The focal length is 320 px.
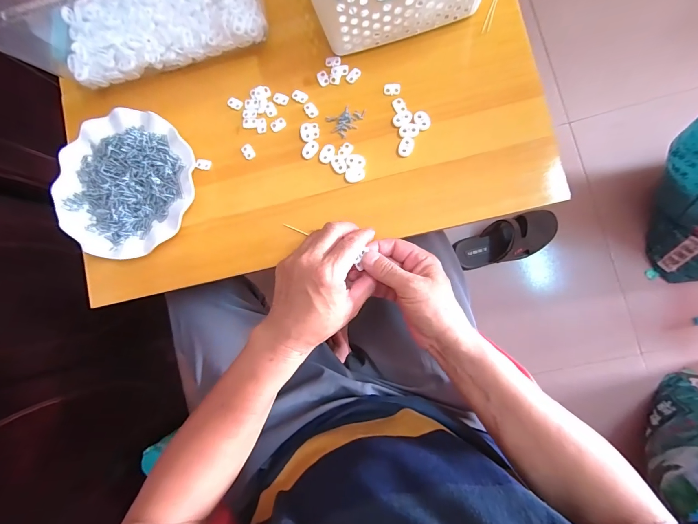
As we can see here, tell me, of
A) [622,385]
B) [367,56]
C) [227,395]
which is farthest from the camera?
[622,385]

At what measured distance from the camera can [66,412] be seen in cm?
54.4

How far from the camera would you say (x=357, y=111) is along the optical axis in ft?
1.263

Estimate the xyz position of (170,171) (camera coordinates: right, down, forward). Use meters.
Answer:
(-0.220, -0.111, 0.394)

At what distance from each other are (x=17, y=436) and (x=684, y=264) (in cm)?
130.5

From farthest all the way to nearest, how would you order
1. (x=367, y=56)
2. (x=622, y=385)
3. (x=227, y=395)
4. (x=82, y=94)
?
1. (x=622, y=385)
2. (x=82, y=94)
3. (x=367, y=56)
4. (x=227, y=395)

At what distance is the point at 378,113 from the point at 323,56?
101 mm

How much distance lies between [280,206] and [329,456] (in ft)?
0.941

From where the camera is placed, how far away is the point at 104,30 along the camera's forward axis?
0.402m

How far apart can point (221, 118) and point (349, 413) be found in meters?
0.406

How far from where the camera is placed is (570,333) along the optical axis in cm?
85.5

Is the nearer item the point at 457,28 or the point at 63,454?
the point at 457,28

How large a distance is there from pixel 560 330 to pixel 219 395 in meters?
0.899

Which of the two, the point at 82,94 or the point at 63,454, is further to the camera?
the point at 63,454

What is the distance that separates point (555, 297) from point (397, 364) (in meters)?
0.668

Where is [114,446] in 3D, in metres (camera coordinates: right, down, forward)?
(-0.415, 0.327, 0.566)

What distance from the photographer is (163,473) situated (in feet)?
0.986

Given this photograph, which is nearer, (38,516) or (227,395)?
(227,395)

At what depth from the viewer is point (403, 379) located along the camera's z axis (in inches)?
17.17

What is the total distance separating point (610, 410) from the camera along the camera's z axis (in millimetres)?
784

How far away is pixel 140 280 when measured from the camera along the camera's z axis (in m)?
0.410

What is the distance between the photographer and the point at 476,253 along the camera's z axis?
2.671 feet

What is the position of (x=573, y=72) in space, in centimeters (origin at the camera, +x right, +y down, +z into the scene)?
(70.8, -59.6, 100.8)
